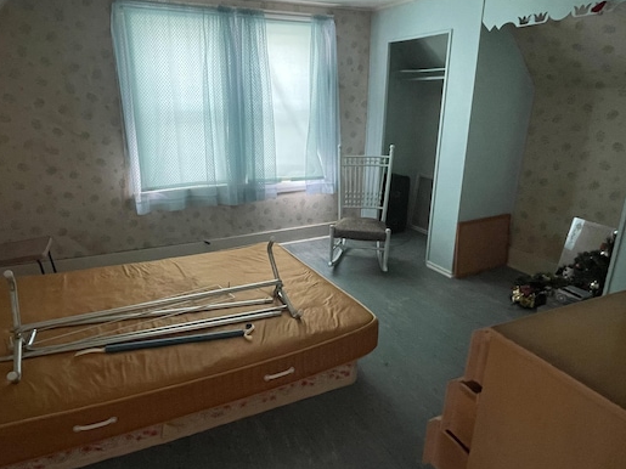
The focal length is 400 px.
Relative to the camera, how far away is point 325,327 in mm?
2004

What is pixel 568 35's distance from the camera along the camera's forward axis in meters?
2.91

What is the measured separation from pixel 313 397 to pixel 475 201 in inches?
88.8

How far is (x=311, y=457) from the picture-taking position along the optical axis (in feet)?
5.74

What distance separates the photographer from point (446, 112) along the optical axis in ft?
11.1

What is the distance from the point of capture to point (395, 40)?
3825 mm

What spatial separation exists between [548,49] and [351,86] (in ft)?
5.83

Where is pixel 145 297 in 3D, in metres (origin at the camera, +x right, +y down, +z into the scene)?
(-0.96, 0.36, 2.26)

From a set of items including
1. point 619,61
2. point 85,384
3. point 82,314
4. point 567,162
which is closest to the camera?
point 85,384

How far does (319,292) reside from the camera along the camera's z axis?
237 centimetres

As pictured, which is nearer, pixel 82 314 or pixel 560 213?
pixel 82 314

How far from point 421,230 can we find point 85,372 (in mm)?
3818

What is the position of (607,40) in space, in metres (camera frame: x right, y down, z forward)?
(1.95, -1.29, 2.76)

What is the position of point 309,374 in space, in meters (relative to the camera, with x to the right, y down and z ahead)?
(-0.02, 0.66, 1.92)

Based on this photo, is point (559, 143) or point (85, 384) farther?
point (559, 143)

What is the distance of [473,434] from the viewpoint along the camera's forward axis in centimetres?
129

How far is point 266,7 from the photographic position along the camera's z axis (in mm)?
3602

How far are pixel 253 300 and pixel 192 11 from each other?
254 cm

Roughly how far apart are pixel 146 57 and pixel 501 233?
3.41 meters

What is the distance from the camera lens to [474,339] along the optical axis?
1.24 metres

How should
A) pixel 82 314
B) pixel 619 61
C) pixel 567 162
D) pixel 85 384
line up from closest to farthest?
pixel 85 384, pixel 82 314, pixel 619 61, pixel 567 162

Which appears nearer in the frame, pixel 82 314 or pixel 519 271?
pixel 82 314

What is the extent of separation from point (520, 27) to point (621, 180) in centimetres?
136
